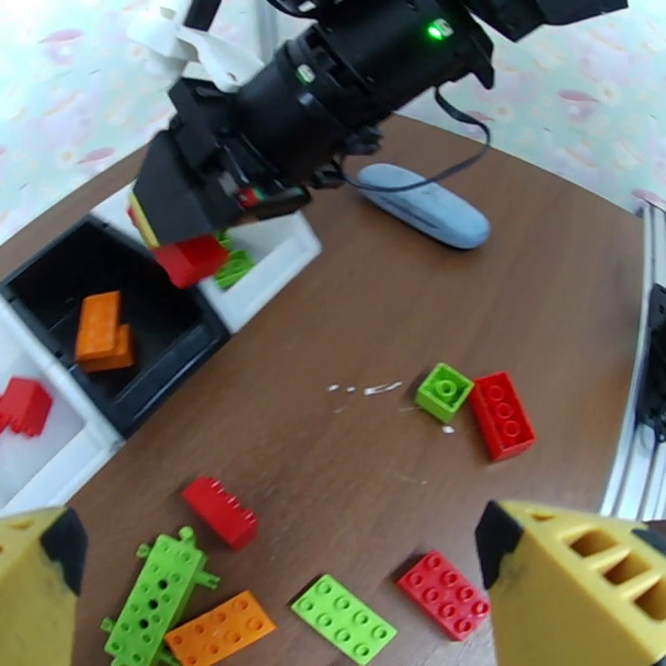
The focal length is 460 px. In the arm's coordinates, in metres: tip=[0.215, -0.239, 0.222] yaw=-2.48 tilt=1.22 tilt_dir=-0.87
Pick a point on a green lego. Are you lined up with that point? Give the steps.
Green lego: at (328, 607)
Going straight down, the gripper lands at: (313, 614)
Gap right in the picture ≈ 0.009 m
Gap up in the picture ≈ 0.005 m
Picture right, in the arm's axes = (cos(yaw), sin(yaw)) = (cos(-2.48), sin(-2.48)) = (-0.789, -0.614)
Picture up, in the arm's axes = (-sin(yaw), cos(yaw)) = (0.614, -0.789)
Move = gap right × picture right + gap up × picture up = 0.009 × (-0.789, -0.614) + 0.005 × (0.614, -0.789) = (-0.004, -0.009) m
Target = tip + move = (0.215, -0.239) + (-0.004, -0.009) = (0.211, -0.248) m
Distance to move = √((-0.004)² + (-0.009)²) = 0.010 m
Lined up (within 0.02 m)? 0.010 < 0.02, so yes
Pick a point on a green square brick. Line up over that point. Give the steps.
Green square brick: at (444, 391)
Going straight down, the gripper lands at: (313, 614)
Gap right in the picture ≈ 0.110 m
Gap up in the picture ≈ 0.158 m
Picture right, in the arm's axes = (cos(yaw), sin(yaw)) = (cos(-2.48), sin(-2.48)) = (-0.789, -0.614)
Picture up, in the arm's axes = (-sin(yaw), cos(yaw)) = (0.614, -0.789)
Move = gap right × picture right + gap up × picture up = 0.110 × (-0.789, -0.614) + 0.158 × (0.614, -0.789) = (0.010, -0.192) m
Target = tip + move = (0.215, -0.239) + (0.010, -0.192) = (0.225, -0.431) m
Distance to move = √(0.010² + (-0.192)²) = 0.192 m
Lined up before the move (within 0.02 m)? 0.192 ≥ 0.02, so no
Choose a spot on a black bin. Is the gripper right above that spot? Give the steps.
Black bin: at (90, 260)
Going straight down, the gripper lands at: (313, 614)
Gap right in the picture ≈ -0.195 m
Gap up in the picture ≈ 0.303 m
Picture right, in the arm's axes = (cos(yaw), sin(yaw)) = (cos(-2.48), sin(-2.48)) = (-0.789, -0.614)
Picture up, in the arm's axes = (-sin(yaw), cos(yaw)) = (0.614, -0.789)
Move = gap right × picture right + gap up × picture up = -0.195 × (-0.789, -0.614) + 0.303 × (0.614, -0.789) = (0.340, -0.119) m
Target = tip + move = (0.215, -0.239) + (0.340, -0.119) = (0.555, -0.358) m
Distance to move = √(0.340² + (-0.119)²) = 0.360 m
Lined up (within 0.02 m)? 0.360 ≥ 0.02, so no
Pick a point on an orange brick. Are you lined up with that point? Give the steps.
Orange brick: at (100, 313)
Going straight down, the gripper lands at: (313, 614)
Gap right in the picture ≈ -0.166 m
Gap up in the picture ≈ 0.232 m
Picture right, in the arm's axes = (cos(yaw), sin(yaw)) = (cos(-2.48), sin(-2.48)) = (-0.789, -0.614)
Picture up, in the arm's axes = (-sin(yaw), cos(yaw)) = (0.614, -0.789)
Move = gap right × picture right + gap up × picture up = -0.166 × (-0.789, -0.614) + 0.232 × (0.614, -0.789) = (0.273, -0.081) m
Target = tip + move = (0.215, -0.239) + (0.273, -0.081) = (0.488, -0.320) m
Distance to move = √(0.273² + (-0.081)²) = 0.285 m
Lined up (within 0.02 m)? 0.285 ≥ 0.02, so no
